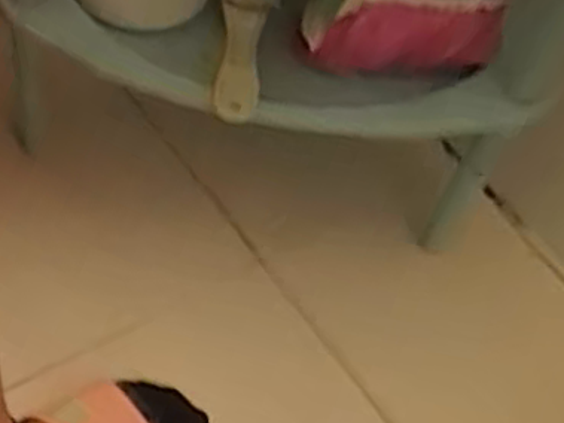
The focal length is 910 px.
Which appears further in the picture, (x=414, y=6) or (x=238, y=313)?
(x=238, y=313)

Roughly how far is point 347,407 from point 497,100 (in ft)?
0.916

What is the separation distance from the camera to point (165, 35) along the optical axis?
2.387 feet

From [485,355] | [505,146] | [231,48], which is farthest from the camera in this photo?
[505,146]

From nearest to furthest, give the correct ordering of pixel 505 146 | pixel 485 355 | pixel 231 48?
pixel 231 48 → pixel 485 355 → pixel 505 146

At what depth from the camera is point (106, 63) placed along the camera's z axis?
714mm

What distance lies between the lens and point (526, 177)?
91.6 cm

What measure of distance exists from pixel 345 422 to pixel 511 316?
0.556 ft

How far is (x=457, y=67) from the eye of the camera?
73.7cm

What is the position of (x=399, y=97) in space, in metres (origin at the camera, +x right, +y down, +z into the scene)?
(0.086, -0.085, 0.722)

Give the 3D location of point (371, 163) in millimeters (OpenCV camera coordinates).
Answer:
(81, -44, 882)

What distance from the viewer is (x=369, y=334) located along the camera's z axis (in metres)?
0.828

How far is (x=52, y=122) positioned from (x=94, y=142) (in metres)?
0.048

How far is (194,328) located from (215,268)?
6.0 centimetres

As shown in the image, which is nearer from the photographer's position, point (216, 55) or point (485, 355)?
point (216, 55)

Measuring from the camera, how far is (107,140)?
0.933 meters

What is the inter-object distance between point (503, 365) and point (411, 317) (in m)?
0.088

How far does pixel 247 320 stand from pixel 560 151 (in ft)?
1.035

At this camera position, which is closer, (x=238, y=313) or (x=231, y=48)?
(x=231, y=48)

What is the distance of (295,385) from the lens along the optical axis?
79.7cm

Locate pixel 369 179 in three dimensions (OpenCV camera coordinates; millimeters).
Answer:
(82, -29, 907)

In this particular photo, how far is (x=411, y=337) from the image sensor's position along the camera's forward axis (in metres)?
0.825

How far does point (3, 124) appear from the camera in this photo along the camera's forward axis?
2.873ft
